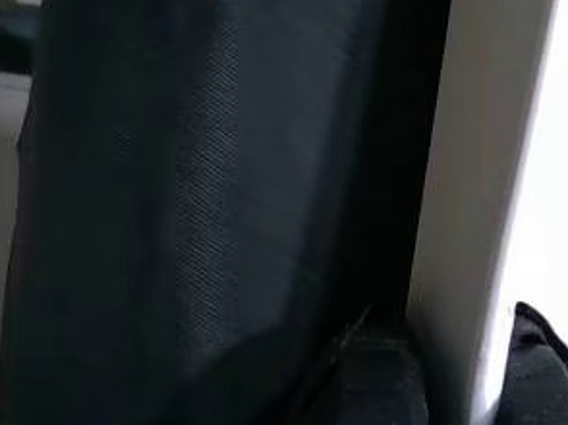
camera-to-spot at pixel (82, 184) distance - 9.5 cm
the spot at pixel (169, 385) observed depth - 9.0 cm
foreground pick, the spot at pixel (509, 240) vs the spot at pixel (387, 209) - The spot at pixel (509, 240)
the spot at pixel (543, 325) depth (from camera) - 8.4 cm
